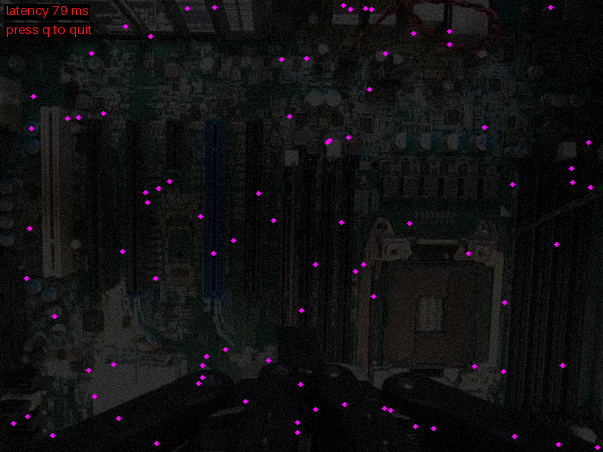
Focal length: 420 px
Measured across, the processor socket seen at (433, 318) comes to 4.8 cm.
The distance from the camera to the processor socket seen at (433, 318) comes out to 22.4 cm.
